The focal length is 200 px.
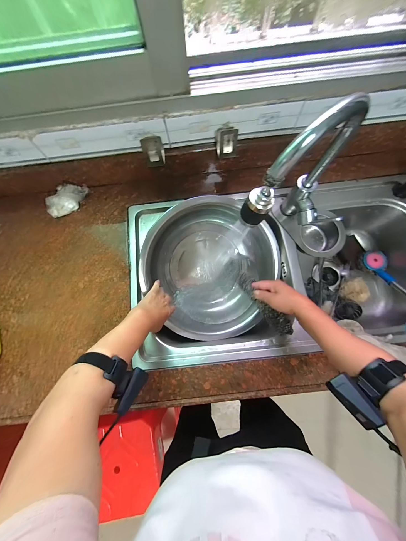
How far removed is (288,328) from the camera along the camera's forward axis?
0.422m

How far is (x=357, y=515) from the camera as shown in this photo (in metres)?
0.173

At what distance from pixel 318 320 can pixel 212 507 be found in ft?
0.966

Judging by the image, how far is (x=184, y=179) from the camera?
1.962 feet

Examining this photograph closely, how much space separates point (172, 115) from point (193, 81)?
0.270ft

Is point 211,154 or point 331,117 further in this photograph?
point 211,154

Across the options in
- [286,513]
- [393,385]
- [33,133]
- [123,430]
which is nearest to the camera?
[286,513]

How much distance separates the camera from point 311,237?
605 millimetres

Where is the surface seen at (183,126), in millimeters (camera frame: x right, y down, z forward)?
(-43, -320, 459)

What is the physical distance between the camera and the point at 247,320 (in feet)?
1.849

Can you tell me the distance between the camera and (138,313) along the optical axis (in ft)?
1.337

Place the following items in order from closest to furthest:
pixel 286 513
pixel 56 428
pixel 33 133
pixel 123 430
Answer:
pixel 286 513 < pixel 56 428 < pixel 33 133 < pixel 123 430

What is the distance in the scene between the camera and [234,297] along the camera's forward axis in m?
0.623

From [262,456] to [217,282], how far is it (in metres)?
0.442

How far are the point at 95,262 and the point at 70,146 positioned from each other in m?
0.272

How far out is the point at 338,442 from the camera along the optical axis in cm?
107.7

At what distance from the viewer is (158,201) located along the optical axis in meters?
0.568

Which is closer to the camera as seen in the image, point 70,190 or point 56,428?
point 56,428

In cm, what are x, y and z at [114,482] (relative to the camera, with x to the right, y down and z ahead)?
(-28.8, 69.5, 64.1)

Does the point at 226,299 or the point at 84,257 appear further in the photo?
the point at 226,299

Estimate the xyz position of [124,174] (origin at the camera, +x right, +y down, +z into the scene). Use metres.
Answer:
(-0.210, -0.255, 0.546)

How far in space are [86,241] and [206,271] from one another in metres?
0.352

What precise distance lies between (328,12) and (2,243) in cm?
89.0
